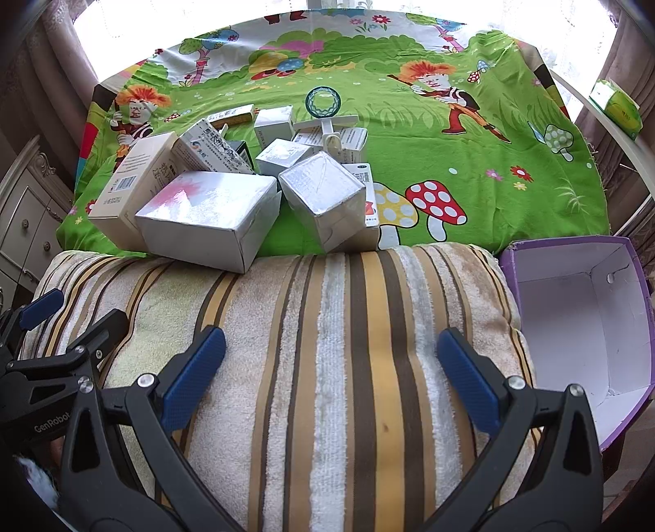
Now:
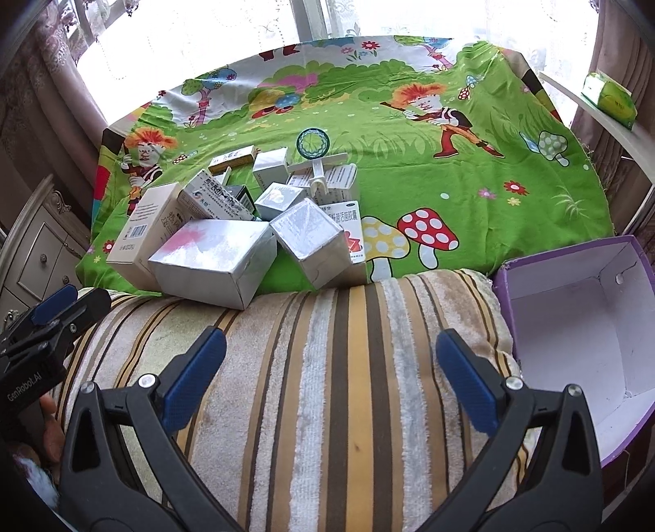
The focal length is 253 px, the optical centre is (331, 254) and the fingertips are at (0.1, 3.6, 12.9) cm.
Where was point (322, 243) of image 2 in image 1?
[341, 198]
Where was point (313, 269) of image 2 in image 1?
[327, 228]
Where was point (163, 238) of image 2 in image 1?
[153, 191]
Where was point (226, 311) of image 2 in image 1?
[224, 274]
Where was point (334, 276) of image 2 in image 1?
[346, 238]
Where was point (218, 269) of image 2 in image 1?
[219, 226]
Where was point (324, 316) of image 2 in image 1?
[338, 281]
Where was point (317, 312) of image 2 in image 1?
[330, 277]
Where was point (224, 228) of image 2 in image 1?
[223, 182]
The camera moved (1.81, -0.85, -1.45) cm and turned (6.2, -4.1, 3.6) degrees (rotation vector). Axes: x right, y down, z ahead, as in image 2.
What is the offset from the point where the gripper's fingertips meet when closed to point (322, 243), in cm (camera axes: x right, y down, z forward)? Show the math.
Match in image 1: (341, 198)
Lens distortion: small
Corrected for the turn = (341, 198) rotated by (-6.2, 4.1, -3.6) degrees = (356, 225)
Shift in x = 356 − 322 = 34 px
Pixels from centre = 356 − 331 = 25 px
Depth = (focal length × move right − pixels from centre × move ahead) ÷ shift = (253 × 1.81 − 25 × (-1.45)) ÷ 34 = (457.93 − (-36.25)) ÷ 34 = 494.18 ÷ 34 = 14.5 cm
Right of the camera = (x − centre x) × depth ÷ focal length = (322 − 331) × 14.5 ÷ 253 = -0.5 cm
Down from the camera = (y − centre y) × depth ÷ focal length = (243 − 254) × 14.5 ÷ 253 = -0.6 cm
Offset = (right, down, depth) − fingertips = (-0.5, -0.6, 14.5) − (0.1, 3.6, 12.9) = (-0.6, -4.2, 1.6) cm
If I closed now, would that point be between the fingertips? no
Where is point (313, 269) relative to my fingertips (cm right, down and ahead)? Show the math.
Match in image 1: (327, 228)
Lens distortion: small
Corrected for the turn = (327, 228) rotated by (-6.2, 4.1, -3.6) degrees = (344, 255)
Shift in x = 344 − 313 = 31 px
Pixels from centre = 344 − 331 = 13 px
Depth = (focal length × move right − pixels from centre × move ahead) ÷ shift = (253 × 1.81 − 13 × (-1.45)) ÷ 31 = (457.93 − (-18.85)) ÷ 31 = 476.78 ÷ 31 = 15.4 cm
Right of the camera = (x − centre x) × depth ÷ focal length = (313 − 331) × 15.4 ÷ 253 = -1.1 cm
Down from the camera = (y − centre y) × depth ÷ focal length = (269 − 254) × 15.4 ÷ 253 = 0.9 cm
Offset = (right, down, depth) − fingertips = (-1.1, 0.9, 15.4) − (0.1, 3.6, 12.9) = (-1.2, -2.7, 2.5) cm
If I closed now, would that point be between the fingertips? no
